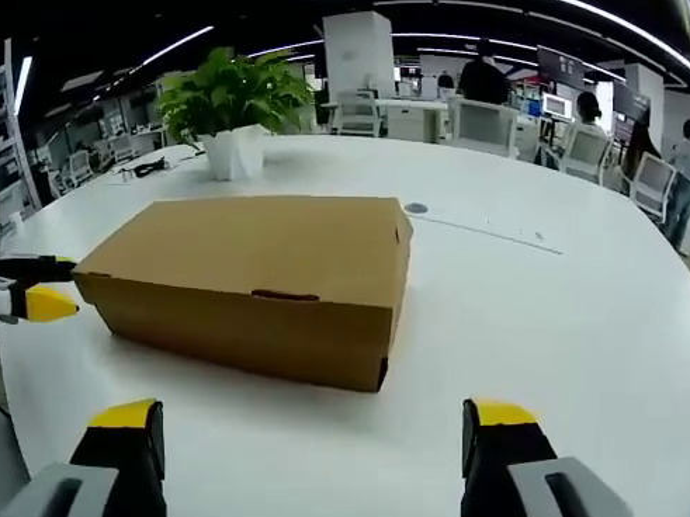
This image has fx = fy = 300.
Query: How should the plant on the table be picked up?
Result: By its pot, keeping it upright
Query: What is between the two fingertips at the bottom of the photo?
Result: Nothing, just empty space above the table
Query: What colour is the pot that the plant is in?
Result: The plant's pot is white.
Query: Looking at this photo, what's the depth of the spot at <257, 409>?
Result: About 192 millimeters.
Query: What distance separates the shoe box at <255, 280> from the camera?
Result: 174 millimeters from the camera.
